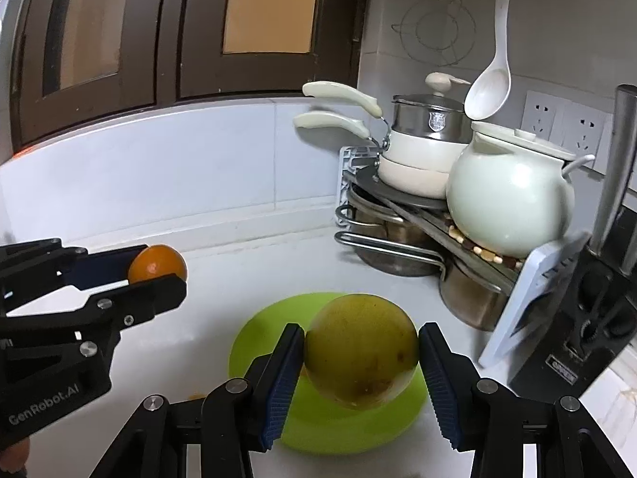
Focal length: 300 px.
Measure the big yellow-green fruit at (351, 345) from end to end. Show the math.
Real span ≈ 4.5 cm
Endpoints: (310, 325), (412, 376)
Span in pixels = √((412 − 310)² + (376 − 325)²) = 114 px
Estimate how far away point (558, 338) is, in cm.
24.5
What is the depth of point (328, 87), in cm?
40.0
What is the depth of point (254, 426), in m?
0.065
